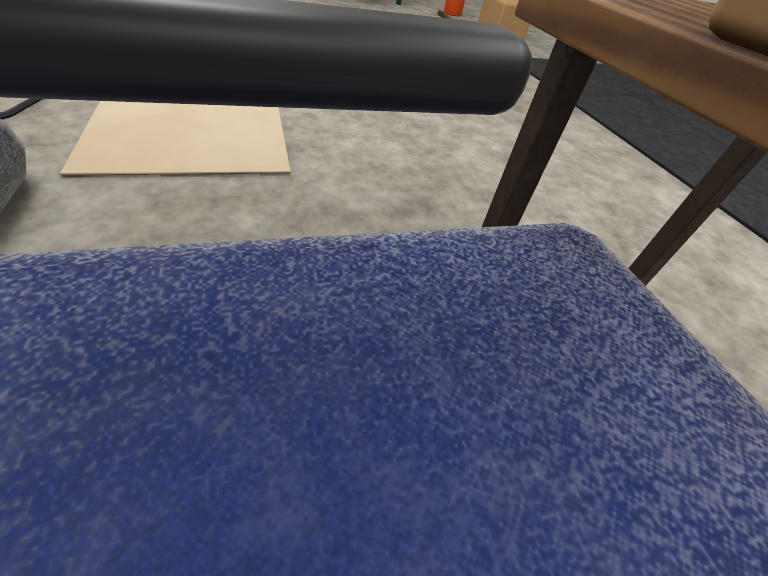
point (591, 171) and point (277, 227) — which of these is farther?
point (591, 171)

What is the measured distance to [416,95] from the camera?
0.235m

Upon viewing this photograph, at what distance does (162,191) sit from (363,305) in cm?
131.9

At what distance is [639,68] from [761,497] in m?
0.390

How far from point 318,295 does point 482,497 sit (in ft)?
0.489

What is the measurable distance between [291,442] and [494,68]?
0.244 metres

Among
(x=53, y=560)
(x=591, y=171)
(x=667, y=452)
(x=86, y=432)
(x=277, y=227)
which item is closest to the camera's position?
(x=53, y=560)

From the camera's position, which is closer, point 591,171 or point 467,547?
point 467,547

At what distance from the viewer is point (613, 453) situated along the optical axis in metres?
0.204

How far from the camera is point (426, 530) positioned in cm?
16.7

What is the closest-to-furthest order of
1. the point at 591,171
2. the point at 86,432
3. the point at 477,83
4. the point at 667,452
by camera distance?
the point at 86,432 → the point at 667,452 → the point at 477,83 → the point at 591,171

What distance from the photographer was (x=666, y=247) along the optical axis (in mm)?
978

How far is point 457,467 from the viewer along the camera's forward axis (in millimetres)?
187

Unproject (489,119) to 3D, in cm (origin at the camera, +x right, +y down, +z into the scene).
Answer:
(59.9, -95.6, 216.0)

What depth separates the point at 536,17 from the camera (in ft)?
1.712

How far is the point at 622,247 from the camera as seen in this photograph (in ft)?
4.743

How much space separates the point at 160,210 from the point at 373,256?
1.196m

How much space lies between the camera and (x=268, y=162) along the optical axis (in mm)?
1487

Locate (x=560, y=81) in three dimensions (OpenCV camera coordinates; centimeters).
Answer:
(26.2, -30.6, 56.5)

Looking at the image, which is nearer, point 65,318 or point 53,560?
point 53,560

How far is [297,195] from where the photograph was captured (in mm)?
1385

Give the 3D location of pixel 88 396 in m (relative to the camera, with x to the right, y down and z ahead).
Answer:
(-0.145, 0.053, 0.186)

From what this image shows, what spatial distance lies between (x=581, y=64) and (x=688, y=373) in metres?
0.493
